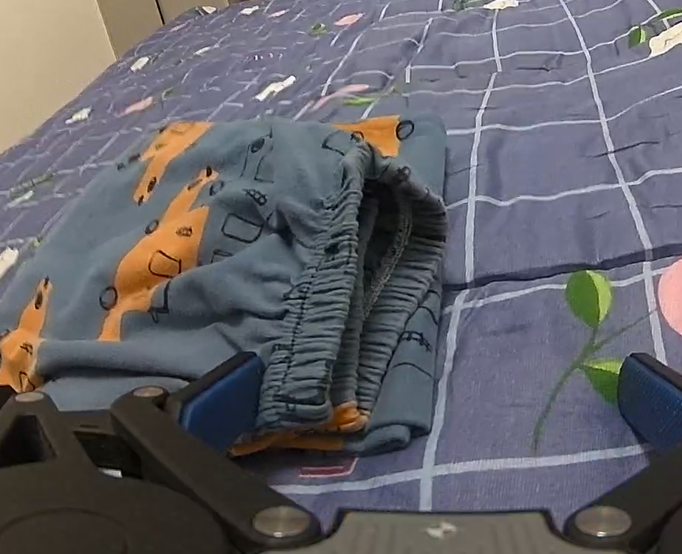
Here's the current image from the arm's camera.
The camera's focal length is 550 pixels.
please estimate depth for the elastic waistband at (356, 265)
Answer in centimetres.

17.1 centimetres.

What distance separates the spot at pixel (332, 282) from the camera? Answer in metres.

0.167 metres.

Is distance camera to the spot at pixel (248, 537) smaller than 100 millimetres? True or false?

True.

